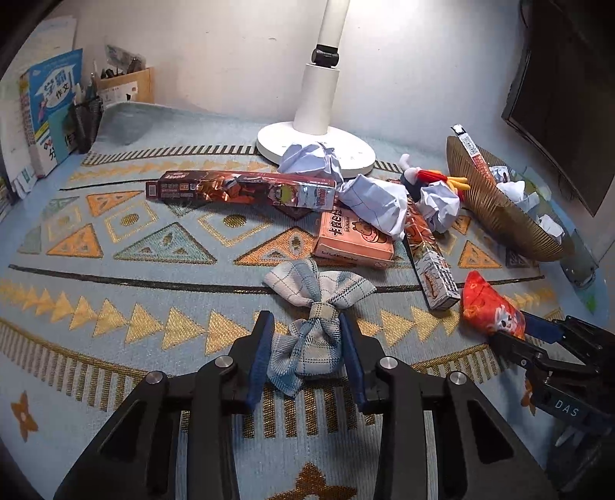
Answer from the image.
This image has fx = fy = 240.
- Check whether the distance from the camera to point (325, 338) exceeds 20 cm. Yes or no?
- no
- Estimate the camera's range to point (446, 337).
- around 14.2 cm
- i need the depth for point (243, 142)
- around 28.6 cm
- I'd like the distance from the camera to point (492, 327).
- around 13.3 cm
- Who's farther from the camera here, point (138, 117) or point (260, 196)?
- point (138, 117)
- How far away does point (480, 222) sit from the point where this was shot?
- around 26.6 cm
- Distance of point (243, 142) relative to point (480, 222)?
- around 34.9 cm
